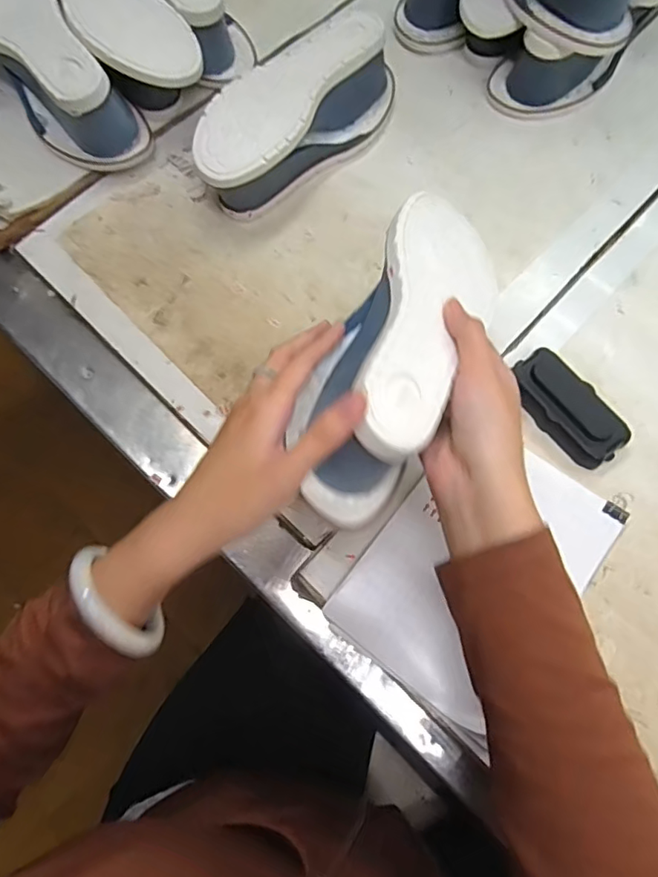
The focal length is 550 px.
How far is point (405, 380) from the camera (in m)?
0.329
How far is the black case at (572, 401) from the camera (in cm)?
47.2
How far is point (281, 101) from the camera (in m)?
0.514
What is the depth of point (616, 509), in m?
0.442
